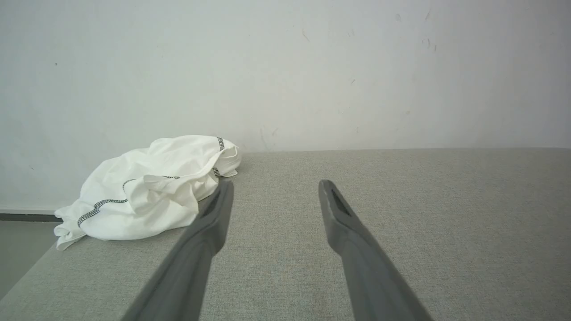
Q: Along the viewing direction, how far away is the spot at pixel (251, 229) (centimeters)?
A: Its depth is about 28.2cm.
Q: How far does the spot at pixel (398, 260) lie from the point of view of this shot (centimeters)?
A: The depth is 23.4cm.
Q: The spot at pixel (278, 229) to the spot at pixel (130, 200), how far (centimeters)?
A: About 17.5cm, straight-line.
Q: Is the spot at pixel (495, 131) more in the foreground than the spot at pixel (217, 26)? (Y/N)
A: N
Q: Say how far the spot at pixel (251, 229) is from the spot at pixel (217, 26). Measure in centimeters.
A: I'd say 44.8cm.
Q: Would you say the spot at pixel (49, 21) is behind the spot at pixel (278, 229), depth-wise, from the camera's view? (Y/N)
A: Y
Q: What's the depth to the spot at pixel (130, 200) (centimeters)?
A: Its depth is about 24.8cm.
